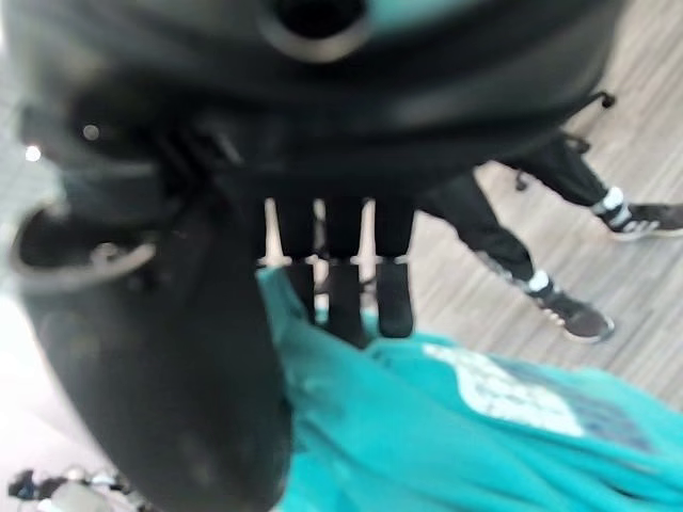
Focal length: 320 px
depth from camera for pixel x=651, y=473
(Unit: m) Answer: 0.120 meters
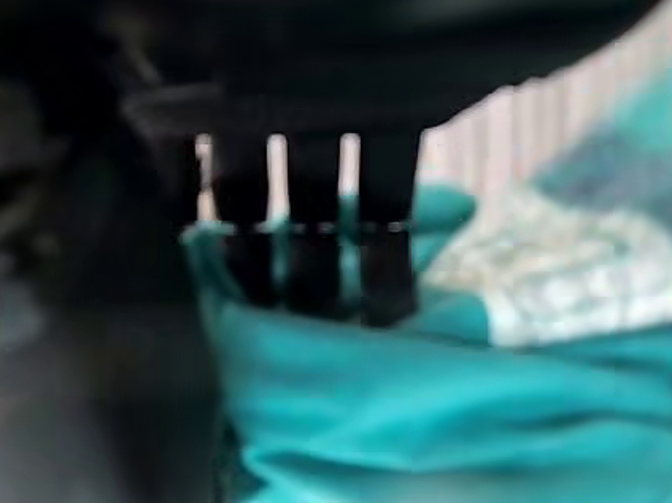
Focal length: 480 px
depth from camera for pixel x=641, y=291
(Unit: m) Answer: 0.136 meters
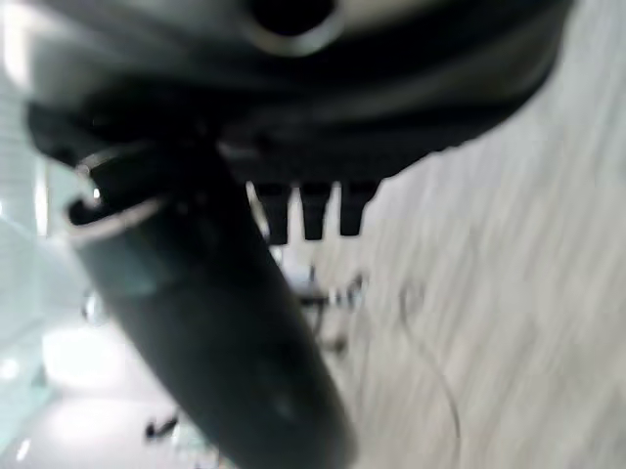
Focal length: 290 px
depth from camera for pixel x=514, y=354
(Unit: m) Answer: 0.866 meters
